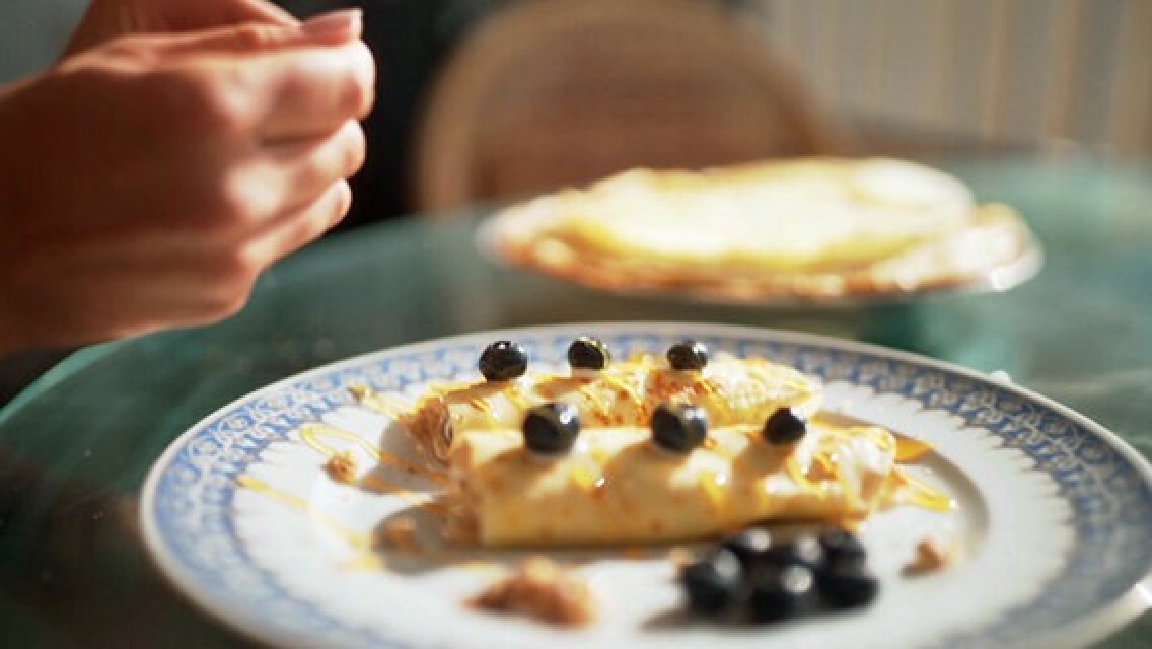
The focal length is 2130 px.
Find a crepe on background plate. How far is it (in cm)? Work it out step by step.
Position in the image: (769, 232)
Endpoints: (481, 232), (1037, 244)
Span in pixels = √((1037 - 481)² + (244 - 232)²) = 556 px
Actual span ≈ 23.2 cm
Depth = focal length · actual span / span in pixels = 2130 · 23.2 / 556 = 88.9 cm
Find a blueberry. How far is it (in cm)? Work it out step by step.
Position in the image: (712, 583)
Endpoints: (690, 609), (735, 554)
Span in pixels = √((735 - 690)² + (609 - 554)²) = 71 px
Actual span ≈ 1.6 cm
Depth = focal length · actual span / span in pixels = 2130 · 1.6 / 71 = 48.0 cm
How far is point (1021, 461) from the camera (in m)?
0.568
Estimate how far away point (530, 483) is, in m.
0.534
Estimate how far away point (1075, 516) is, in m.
0.530
